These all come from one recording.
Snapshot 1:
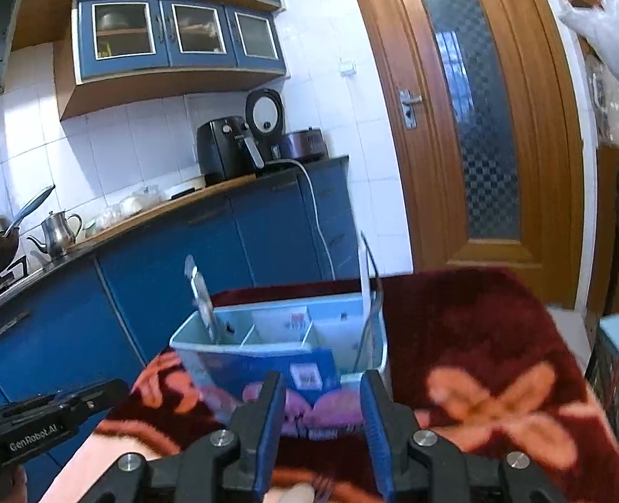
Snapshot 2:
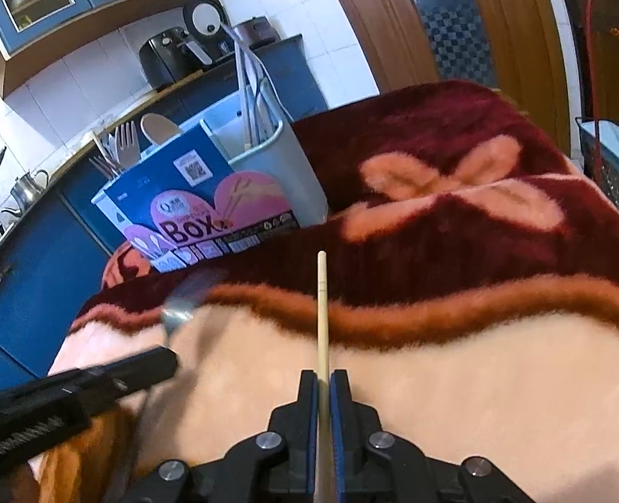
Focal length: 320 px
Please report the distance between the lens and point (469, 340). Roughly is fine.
About 4 inches
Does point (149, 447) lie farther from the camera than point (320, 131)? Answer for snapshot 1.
No
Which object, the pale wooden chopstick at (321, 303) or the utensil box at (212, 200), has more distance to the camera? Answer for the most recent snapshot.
The utensil box
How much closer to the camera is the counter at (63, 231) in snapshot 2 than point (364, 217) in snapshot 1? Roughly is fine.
40 inches
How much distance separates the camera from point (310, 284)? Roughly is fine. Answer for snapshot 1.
About 23 inches
